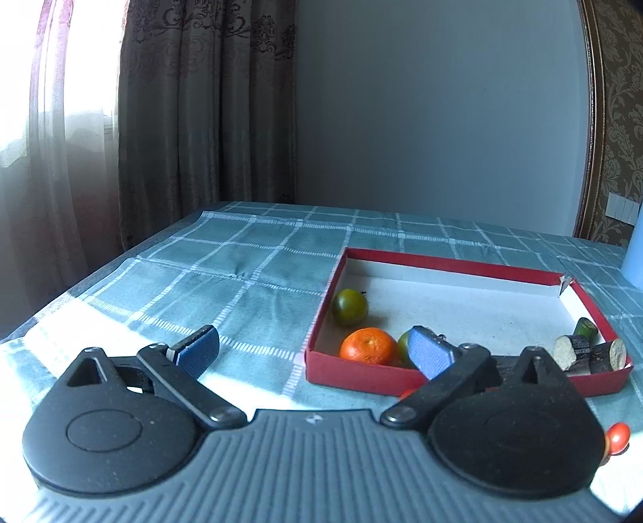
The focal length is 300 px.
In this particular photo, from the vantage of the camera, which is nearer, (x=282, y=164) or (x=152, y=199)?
(x=152, y=199)

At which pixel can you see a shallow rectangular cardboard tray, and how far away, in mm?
[450,262], 340 mm

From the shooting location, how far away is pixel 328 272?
1.238 feet

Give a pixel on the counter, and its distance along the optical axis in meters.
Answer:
(249, 266), 0.380 meters

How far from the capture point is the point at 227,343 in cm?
24.6

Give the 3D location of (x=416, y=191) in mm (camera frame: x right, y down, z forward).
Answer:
(417, -263, 1151)

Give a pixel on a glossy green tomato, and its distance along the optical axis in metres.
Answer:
(350, 307), 0.261 metres

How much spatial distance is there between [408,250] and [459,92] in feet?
2.895

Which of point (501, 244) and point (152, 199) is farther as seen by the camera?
point (152, 199)

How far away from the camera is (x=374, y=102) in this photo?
3.573 ft

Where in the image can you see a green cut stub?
[585, 328]

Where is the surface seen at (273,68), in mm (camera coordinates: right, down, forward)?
(-166, -767, 1046)

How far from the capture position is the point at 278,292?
1.081 feet

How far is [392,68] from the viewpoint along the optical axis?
100.4 centimetres

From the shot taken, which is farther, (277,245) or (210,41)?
(210,41)

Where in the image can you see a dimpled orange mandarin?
(368,346)

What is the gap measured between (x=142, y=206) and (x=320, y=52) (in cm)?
96.6

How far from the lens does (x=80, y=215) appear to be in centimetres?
58.1

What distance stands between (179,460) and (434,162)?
1.218 metres

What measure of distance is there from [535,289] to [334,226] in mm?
345

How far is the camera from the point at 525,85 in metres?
0.782

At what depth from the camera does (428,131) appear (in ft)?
3.419
